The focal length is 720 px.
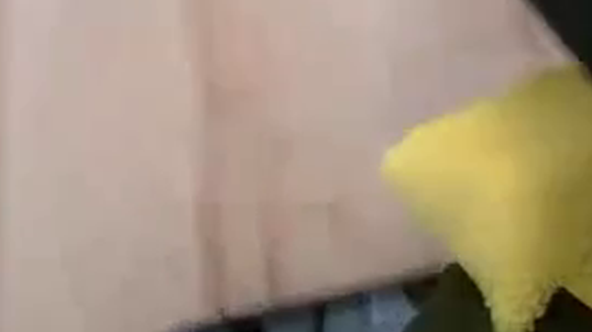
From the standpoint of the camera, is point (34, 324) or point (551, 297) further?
point (34, 324)

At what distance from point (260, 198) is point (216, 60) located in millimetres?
36

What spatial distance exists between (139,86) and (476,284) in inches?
4.25

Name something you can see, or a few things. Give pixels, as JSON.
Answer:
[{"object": "cloth", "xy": [491, 229]}]

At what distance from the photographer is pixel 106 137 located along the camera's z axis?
17.1 centimetres

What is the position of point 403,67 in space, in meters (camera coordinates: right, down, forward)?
(0.026, -0.023, 0.168)

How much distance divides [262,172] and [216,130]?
0.049 feet

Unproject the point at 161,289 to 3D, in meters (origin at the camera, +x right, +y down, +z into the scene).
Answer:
(-0.027, 0.026, 0.158)

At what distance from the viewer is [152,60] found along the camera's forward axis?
0.177m

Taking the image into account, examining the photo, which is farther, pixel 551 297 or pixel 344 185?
pixel 344 185

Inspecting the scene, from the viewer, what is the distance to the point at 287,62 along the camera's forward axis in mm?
172

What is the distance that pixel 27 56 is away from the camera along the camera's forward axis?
181 millimetres

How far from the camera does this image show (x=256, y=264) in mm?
157

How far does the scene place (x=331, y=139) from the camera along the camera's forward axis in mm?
164

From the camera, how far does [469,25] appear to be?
169 mm

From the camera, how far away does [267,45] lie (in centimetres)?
17.4

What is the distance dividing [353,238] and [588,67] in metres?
0.094
